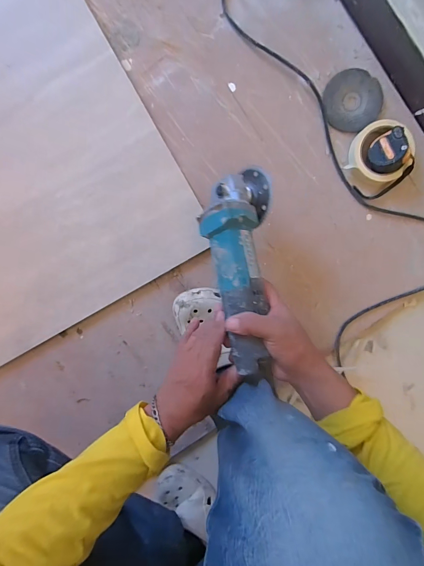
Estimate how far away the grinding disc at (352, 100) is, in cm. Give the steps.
Edge pixels: (354, 68), (354, 133)
Real size ≈ 11.3 cm
Apparent size = 133 - 68 = 65 px
Focal length ≈ 300 px
Distance from the camera = focal length × real size / apparent size = 300 × 11.3 / 65 = 52.2 cm
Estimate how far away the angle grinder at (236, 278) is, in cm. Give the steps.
Edge pixels: (245, 169), (249, 382)
Real size ≈ 28.0 cm
Apparent size = √((249 - 245)² + (382 - 169)²) = 213 px
Distance from the camera = focal length × real size / apparent size = 300 × 28.0 / 213 = 39.4 cm
